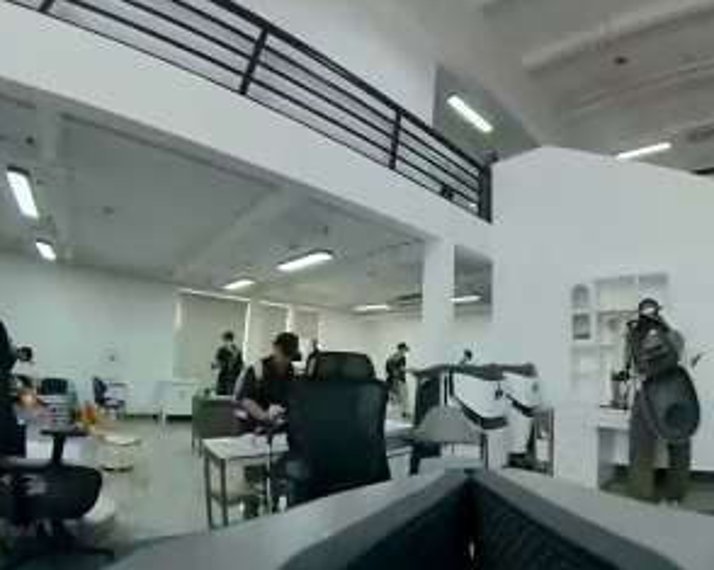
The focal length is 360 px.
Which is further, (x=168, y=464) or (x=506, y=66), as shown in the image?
(x=506, y=66)

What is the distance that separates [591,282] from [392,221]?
203.7cm

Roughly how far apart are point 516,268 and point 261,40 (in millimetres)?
3377

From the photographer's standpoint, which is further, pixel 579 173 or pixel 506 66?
pixel 506 66

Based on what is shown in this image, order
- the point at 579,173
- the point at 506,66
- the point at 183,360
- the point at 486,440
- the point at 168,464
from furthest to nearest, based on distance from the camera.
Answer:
1. the point at 183,360
2. the point at 506,66
3. the point at 168,464
4. the point at 579,173
5. the point at 486,440

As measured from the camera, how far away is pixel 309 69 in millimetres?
3230

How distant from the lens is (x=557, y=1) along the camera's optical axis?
4.24 metres

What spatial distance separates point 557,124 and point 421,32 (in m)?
3.90

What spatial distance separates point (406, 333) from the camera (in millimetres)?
6251

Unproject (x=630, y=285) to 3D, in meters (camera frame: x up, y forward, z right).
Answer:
(0.019, 2.760, 2.493)

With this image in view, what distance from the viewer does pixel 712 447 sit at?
1.96 metres

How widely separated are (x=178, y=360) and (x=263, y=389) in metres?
4.88

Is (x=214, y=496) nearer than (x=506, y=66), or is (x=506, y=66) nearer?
(x=214, y=496)

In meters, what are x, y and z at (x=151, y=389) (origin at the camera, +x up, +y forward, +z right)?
(-1.914, 6.901, -3.996)

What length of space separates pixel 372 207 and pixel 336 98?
1.20 meters

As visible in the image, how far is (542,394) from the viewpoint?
3.28m

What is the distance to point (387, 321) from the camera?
6587 millimetres

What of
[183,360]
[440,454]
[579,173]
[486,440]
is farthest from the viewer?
[183,360]

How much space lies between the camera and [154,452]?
16.024 ft

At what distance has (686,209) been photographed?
2.49m

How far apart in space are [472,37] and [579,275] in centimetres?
404.6

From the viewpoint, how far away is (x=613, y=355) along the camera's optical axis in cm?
278.5

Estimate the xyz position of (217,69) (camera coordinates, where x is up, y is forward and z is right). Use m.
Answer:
(1.645, 2.711, -1.155)
